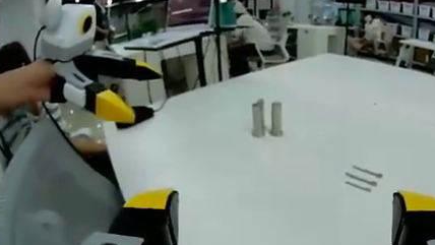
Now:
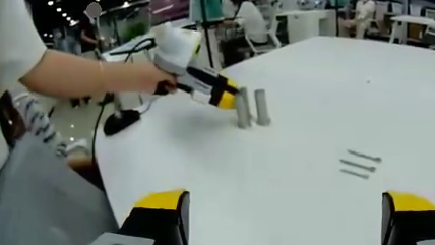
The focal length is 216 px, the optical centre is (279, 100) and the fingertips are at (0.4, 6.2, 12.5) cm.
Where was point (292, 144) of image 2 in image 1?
[302, 156]
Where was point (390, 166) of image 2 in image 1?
[391, 181]
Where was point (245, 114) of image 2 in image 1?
[260, 124]
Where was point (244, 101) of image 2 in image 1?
[260, 111]
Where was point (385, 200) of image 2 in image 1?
[396, 200]
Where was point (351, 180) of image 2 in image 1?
[355, 193]
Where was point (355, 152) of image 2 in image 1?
[359, 168]
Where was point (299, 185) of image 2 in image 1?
[308, 193]
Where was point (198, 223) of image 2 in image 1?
[203, 221]
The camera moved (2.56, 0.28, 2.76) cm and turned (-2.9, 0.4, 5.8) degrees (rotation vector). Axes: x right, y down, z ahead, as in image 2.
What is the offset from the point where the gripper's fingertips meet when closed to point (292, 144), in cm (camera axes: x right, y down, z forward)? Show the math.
Same point in image 1: (302, 156)
Lens distortion: too large to triangulate
Depth by eye ≈ 33.0 cm
Right of the camera ≈ 2.0 cm
Down from the camera ≈ 7.0 cm
From the fingertips = (right, down, depth) - fingertips = (2.0, 7.0, 33.0) - (0.4, 6.2, 12.5) = (1.6, 0.8, 20.5) cm
Would closing now pinch that exact spot? no
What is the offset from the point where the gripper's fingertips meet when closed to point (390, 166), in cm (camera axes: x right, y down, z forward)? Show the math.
Same point in image 1: (391, 181)
Lens distortion: too large to triangulate
Depth by eye ≈ 25.9 cm
Right of the camera ≈ 15.4 cm
Down from the camera ≈ 9.1 cm
From the fingertips = (right, down, depth) - fingertips = (15.4, 9.1, 25.9) - (0.4, 6.2, 12.5) = (15.0, 2.9, 13.4) cm
Would closing now pinch that exact spot? no
